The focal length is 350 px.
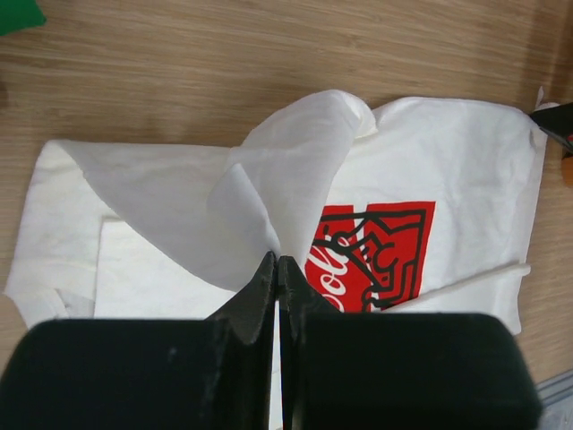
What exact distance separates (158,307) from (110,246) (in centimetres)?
7.1

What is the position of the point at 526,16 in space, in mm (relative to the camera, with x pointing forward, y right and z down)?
(429, 295, -247)

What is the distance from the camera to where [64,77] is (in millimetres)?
250

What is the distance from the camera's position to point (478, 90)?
423 millimetres

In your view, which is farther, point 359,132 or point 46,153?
point 359,132

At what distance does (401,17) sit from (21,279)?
0.417 metres

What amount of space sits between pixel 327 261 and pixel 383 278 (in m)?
0.088

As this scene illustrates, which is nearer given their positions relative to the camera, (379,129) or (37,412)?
(37,412)

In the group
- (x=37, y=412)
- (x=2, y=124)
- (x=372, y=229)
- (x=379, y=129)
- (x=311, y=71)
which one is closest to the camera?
(x=37, y=412)

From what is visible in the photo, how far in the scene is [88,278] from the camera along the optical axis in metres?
0.288

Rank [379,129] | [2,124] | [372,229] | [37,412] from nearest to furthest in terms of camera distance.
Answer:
[37,412] < [2,124] < [379,129] < [372,229]

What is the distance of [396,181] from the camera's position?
398 millimetres

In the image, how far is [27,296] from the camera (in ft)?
0.892

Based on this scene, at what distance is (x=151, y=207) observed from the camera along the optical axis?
26.8 cm

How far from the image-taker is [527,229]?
1.738 feet

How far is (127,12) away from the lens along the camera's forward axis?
257mm

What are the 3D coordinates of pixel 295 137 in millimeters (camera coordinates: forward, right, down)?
(257, 6, -58)

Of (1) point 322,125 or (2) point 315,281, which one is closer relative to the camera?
(1) point 322,125

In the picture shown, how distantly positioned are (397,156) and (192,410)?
39.3 centimetres

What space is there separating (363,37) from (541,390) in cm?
74.1

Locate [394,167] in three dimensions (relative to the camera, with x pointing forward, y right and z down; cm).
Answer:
(39.2, 11.9, -5.6)

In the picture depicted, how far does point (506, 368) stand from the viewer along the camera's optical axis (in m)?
0.031

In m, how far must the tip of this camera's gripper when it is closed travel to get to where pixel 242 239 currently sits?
0.036

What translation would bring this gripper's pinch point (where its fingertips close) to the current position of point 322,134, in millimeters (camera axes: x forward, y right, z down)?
(114, 30, -80)

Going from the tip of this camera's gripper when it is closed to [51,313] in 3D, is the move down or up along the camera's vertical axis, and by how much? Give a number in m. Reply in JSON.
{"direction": "down", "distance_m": 0.060}

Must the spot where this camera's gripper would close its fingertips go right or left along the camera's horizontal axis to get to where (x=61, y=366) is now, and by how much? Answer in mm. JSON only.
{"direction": "left", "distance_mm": 17}

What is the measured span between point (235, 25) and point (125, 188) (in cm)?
16.1
